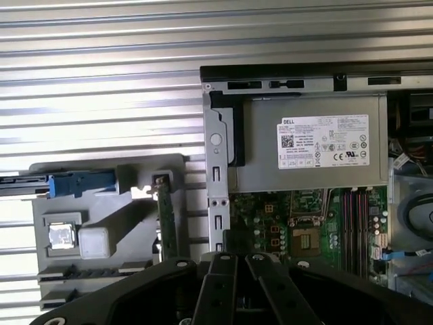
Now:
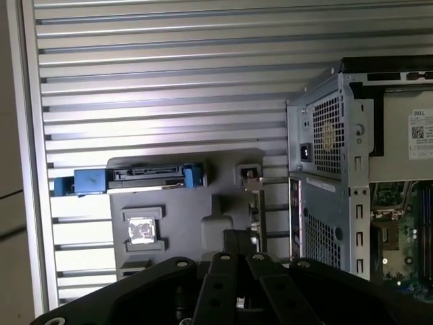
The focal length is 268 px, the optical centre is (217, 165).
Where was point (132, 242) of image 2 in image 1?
[53, 247]
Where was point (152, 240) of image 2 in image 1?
[72, 246]
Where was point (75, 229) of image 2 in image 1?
out of view
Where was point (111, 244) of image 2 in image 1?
[34, 249]
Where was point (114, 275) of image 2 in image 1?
[36, 281]
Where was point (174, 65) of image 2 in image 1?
[95, 71]
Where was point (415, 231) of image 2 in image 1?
[335, 237]
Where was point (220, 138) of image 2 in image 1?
[141, 144]
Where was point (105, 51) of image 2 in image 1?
[27, 57]
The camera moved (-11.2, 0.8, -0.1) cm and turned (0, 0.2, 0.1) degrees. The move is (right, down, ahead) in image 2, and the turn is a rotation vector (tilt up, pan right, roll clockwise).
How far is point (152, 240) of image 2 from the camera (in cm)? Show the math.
Same point in image 1: (72, 246)
Lens distortion: small
Without the rotation = (72, 246) rotated by (0, -0.2, -0.1) degrees = (71, 246)
Disparity in x = 71 - 152 = -81 px
Pixels from centre = 71 - 217 = -146 px
Depth = (focal length × move right - pixels from centre × move ahead) / disparity = (268 × (-11.2) - (-146) × (-0.1)) / (-81) = (-3001.6 - 14.6) / (-81) = -3016.2 / (-81) = 37.2 cm
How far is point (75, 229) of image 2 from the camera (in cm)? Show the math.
Same point in image 1: out of view, so can't triangulate
Estimated depth ≈ 38.1 cm
